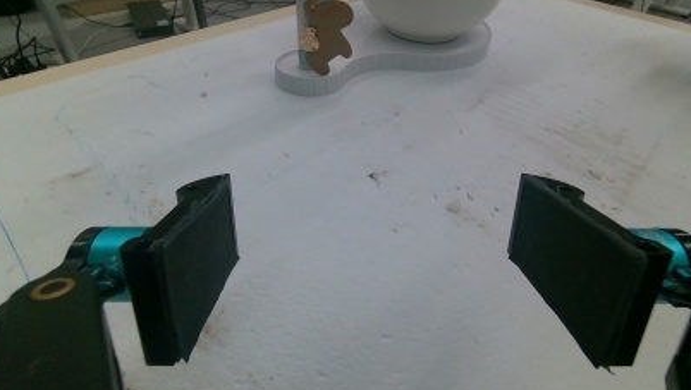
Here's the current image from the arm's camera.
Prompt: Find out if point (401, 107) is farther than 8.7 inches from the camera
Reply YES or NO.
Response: YES

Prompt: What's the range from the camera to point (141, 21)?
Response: about 190 centimeters

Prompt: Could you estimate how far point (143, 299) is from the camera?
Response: about 7 centimeters

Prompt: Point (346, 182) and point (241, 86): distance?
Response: about 14 centimeters

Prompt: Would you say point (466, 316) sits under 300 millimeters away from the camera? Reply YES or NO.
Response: YES

